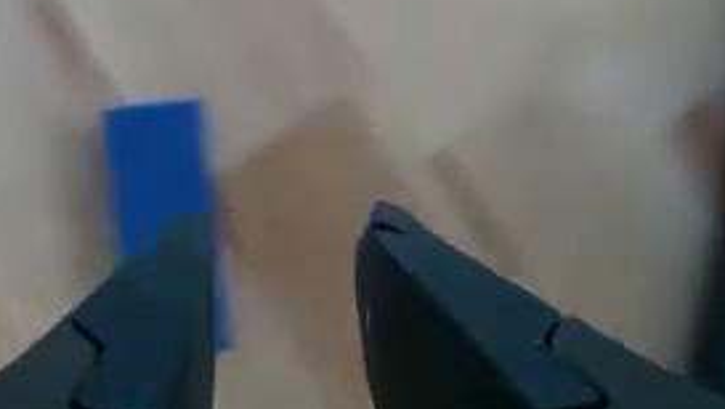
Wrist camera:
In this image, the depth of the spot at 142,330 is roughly 7 centimeters.
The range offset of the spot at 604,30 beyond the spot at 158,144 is 3 centimeters.
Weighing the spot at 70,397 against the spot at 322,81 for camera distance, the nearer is the spot at 70,397.
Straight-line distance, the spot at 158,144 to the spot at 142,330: 10 centimeters.
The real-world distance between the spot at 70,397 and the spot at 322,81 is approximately 13 centimeters.
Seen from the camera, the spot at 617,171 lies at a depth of 20 centimeters.
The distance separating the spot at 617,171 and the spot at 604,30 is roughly 3 centimeters.
